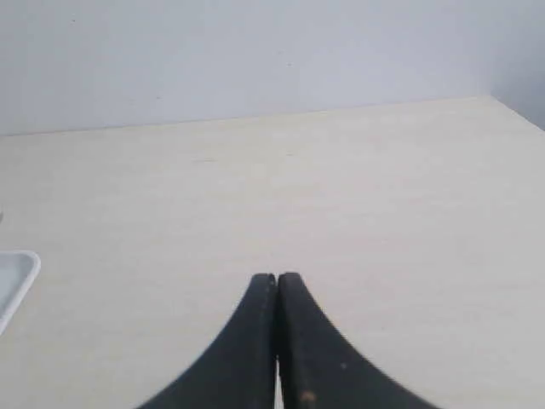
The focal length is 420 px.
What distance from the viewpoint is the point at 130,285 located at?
37.9 centimetres

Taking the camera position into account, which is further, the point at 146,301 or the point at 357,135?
the point at 357,135

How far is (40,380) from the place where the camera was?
0.303 metres

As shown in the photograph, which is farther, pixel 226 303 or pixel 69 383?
pixel 226 303

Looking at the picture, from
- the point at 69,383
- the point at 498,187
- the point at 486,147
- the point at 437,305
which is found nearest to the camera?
the point at 69,383

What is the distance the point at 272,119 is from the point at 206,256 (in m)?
0.329

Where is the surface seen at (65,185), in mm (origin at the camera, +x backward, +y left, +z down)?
(-537, 260, -4)

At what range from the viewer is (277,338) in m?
0.103

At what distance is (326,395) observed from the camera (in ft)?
0.208

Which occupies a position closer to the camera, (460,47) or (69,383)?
(69,383)

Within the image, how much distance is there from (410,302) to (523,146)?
0.329 meters

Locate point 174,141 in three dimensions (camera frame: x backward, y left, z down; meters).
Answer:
(-0.628, 0.144, -0.071)

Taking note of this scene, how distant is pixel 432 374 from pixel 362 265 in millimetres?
111

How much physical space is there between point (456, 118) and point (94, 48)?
0.537 meters

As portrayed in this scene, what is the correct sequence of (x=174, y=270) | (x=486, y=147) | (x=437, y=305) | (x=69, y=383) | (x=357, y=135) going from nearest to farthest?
(x=69, y=383) < (x=437, y=305) < (x=174, y=270) < (x=486, y=147) < (x=357, y=135)

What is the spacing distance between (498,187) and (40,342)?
46.9cm

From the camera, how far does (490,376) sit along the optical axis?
0.929 feet

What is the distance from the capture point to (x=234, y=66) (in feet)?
2.078

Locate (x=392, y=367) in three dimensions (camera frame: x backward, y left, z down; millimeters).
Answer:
(-293, -84, 124)

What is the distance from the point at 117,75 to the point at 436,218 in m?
0.489

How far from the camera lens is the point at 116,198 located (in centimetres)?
50.3

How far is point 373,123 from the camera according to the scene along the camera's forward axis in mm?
637

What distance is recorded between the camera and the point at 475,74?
67.0cm
